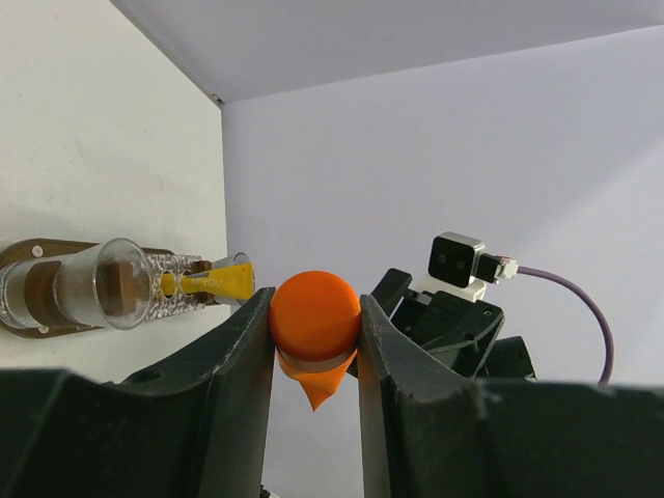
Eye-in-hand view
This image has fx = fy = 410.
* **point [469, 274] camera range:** 356 mm
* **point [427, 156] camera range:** 852 mm
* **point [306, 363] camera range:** 124 mm
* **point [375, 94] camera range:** 891 mm
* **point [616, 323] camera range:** 743 mm
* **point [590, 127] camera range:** 783 mm
